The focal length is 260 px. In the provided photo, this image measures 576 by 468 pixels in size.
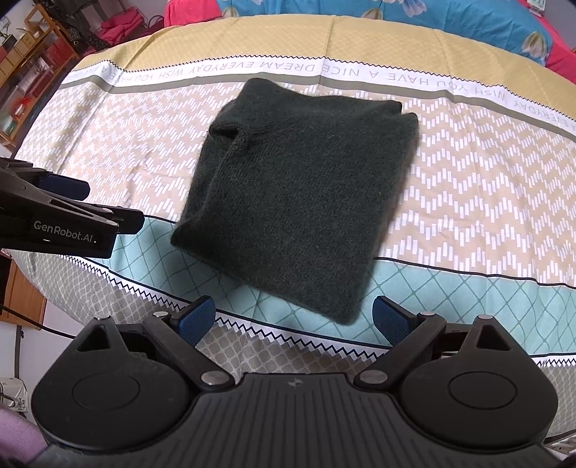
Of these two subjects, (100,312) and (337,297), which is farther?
(100,312)

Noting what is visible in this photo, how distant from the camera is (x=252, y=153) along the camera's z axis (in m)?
0.259

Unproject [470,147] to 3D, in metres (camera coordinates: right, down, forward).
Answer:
(0.242, -0.123, 0.304)

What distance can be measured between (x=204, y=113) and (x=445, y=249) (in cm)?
40.3

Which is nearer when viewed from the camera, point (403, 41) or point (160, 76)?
point (403, 41)

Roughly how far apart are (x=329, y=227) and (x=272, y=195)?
61 mm

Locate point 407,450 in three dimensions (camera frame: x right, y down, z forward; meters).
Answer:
(0.020, 0.039, 0.034)

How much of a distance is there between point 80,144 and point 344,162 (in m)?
0.556

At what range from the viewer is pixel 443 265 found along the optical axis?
0.238 meters

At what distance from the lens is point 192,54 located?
0.455 m

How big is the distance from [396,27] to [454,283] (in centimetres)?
51.8

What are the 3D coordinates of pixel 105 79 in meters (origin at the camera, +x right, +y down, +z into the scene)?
(-0.460, -0.376, 0.447)

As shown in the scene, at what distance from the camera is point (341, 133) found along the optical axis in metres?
0.261

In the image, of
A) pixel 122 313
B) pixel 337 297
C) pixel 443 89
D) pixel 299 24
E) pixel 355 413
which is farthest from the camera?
pixel 299 24

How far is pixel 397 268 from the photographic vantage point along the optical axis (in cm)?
24.0

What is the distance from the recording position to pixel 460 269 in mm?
234

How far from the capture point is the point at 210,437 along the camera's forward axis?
0.124ft

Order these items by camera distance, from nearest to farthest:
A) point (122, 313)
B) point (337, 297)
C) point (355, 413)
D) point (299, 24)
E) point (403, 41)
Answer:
1. point (355, 413)
2. point (337, 297)
3. point (122, 313)
4. point (403, 41)
5. point (299, 24)

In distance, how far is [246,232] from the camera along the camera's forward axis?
24.2cm

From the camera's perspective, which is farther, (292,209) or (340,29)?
(340,29)

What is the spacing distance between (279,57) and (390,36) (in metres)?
0.225

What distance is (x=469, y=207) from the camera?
0.273m

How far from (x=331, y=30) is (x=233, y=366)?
577 millimetres
